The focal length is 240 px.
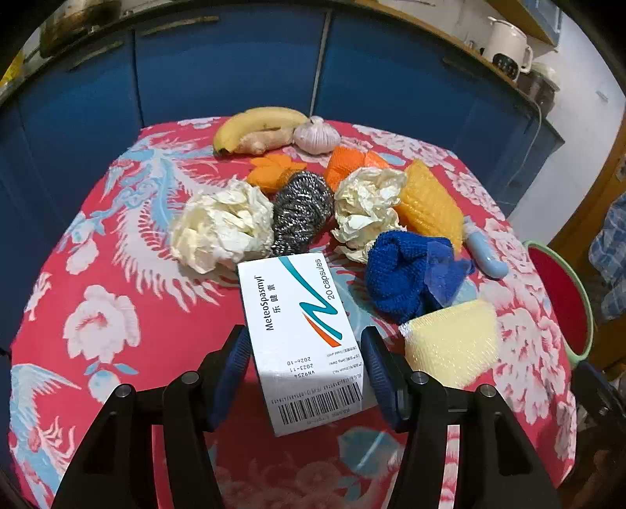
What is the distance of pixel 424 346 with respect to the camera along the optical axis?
11.2 centimetres

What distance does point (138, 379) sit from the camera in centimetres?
10.3

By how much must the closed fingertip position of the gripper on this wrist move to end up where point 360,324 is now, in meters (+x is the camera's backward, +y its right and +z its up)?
(-0.015, 0.033, -0.001)

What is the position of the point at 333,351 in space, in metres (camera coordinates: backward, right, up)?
(-0.109, 0.012, -0.039)

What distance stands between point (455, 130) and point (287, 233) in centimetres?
71.4

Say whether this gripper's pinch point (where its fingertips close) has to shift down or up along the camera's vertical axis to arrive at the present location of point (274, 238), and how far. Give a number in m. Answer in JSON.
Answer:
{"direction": "up", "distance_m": 0.053}

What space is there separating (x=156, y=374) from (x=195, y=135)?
0.31 meters

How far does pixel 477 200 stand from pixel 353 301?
0.28m

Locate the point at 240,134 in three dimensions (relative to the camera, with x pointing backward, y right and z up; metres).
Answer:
(-0.234, -0.076, 0.149)

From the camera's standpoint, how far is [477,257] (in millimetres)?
192

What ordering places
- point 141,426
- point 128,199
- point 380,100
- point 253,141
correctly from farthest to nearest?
1. point 380,100
2. point 253,141
3. point 128,199
4. point 141,426

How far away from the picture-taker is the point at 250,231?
13.1 centimetres

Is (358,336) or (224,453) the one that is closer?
(224,453)

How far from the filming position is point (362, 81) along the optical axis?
1.344ft

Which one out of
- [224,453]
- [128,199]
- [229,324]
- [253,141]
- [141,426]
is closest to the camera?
[141,426]

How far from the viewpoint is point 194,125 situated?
0.30 metres

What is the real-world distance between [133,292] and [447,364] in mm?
202

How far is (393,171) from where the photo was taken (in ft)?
0.49

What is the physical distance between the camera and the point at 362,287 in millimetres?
162

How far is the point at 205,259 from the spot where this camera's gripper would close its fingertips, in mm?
71

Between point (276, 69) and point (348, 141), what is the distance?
10.00 inches

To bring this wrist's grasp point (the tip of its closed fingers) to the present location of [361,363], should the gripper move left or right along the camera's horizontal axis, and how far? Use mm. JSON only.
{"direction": "right", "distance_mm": 26}

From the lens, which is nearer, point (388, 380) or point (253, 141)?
point (388, 380)

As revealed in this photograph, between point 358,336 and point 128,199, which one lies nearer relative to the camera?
point 358,336

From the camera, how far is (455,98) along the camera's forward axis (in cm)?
44.6

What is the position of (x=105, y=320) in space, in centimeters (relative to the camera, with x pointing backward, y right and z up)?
(-11.7, -13.7, -3.5)

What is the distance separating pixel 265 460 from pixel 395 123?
0.68 metres
